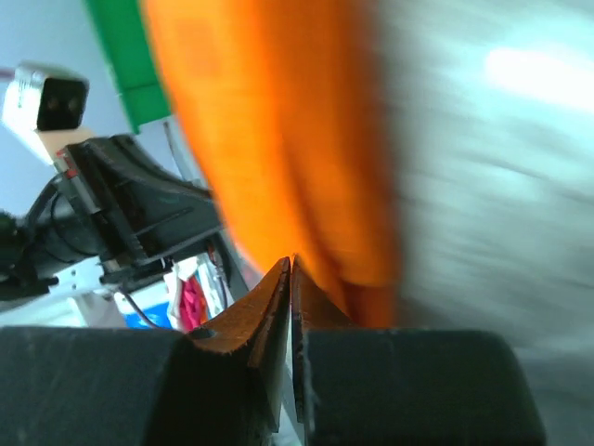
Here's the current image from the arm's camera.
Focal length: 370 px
- camera to the spot at pixel (100, 28) distance pls
(in centimetres)
- It's roughly 39.9 centimetres from the lens.
- camera to the spot at pixel (274, 335) distance pls
(in centimetres)
- It's roughly 7.6 centimetres from the lens.
- camera to the spot at pixel (433, 256) distance pls
(in centimetres)
- It's roughly 9.4 centimetres from the lens.
- camera to the spot at pixel (167, 183) distance pls
(in centimetres)
- It's roughly 27.3 centimetres from the lens.
- camera to the spot at pixel (277, 56) distance pls
(in centimetres)
- It's roughly 10.6 centimetres from the lens.
